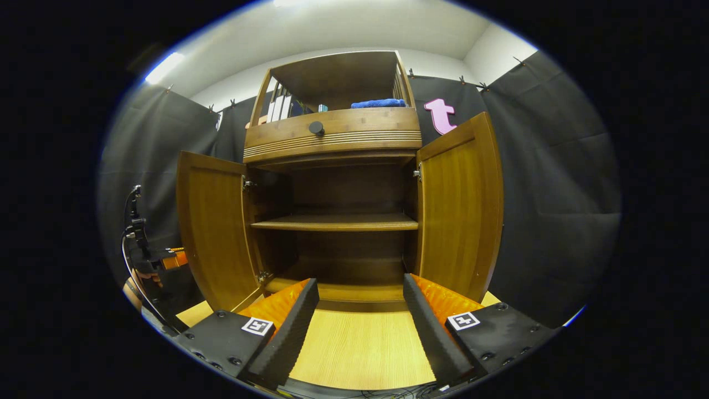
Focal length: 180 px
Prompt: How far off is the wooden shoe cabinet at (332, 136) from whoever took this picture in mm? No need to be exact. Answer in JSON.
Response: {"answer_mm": 491}

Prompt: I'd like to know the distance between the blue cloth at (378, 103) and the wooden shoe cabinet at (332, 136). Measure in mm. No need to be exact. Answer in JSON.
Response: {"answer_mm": 235}

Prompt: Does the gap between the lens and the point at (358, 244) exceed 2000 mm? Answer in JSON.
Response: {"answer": false}

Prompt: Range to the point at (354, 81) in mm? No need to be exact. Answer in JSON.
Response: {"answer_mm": 823}

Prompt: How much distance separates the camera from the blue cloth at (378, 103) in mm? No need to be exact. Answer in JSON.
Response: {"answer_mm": 534}

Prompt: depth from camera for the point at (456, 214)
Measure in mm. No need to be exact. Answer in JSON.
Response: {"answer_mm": 312}

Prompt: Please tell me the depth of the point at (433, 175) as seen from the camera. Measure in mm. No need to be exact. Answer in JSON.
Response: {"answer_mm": 419}

